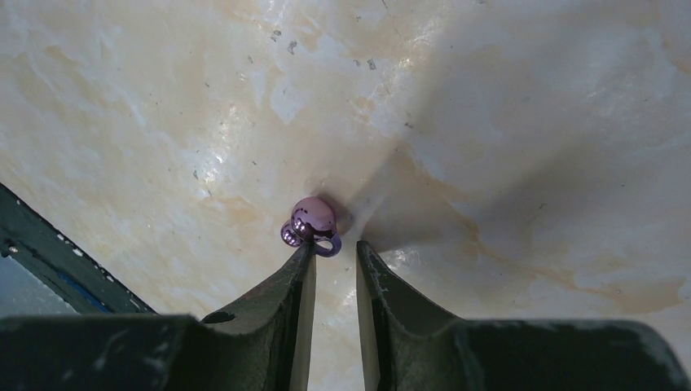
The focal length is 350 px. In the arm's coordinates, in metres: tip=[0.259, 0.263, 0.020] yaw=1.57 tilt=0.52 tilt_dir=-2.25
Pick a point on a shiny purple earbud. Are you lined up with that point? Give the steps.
Shiny purple earbud: pixel (310, 226)
Going straight down, the gripper lands at: (336, 246)
Gap right in the image ≈ -0.008 m
Gap up in the image ≈ 0.012 m
Image right, in the arm's axes = (cos(yaw), sin(yaw)) = (cos(1.57), sin(1.57)) = (0.001, 1.000)
Image up, in the arm's axes = (-sin(yaw), cos(yaw)) = (-1.000, 0.001)
Move = gap right × image right + gap up × image up = -0.008 × (0.001, 1.000) + 0.012 × (-1.000, 0.001) = (-0.012, -0.008) m
New position = tip + move = (0.259, 0.263) + (-0.012, -0.008) = (0.247, 0.255) m
Length of the move = √((-0.012)² + (-0.008)²) = 0.014 m
Lined up (within 0.02 m)? 0.014 < 0.02, so yes
